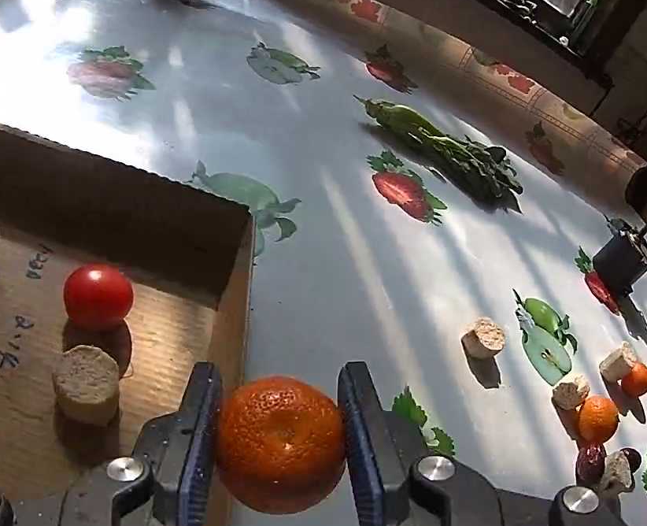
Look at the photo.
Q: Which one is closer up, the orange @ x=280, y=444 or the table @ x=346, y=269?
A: the orange
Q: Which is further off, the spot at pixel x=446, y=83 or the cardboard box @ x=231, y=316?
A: the spot at pixel x=446, y=83
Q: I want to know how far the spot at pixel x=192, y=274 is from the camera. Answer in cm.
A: about 25.2 centimeters
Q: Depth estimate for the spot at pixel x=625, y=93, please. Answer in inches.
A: about 50.1 inches
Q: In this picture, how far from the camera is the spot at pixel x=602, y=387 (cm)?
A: about 35.8 centimeters
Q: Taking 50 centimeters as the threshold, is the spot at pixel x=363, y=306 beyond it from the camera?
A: no
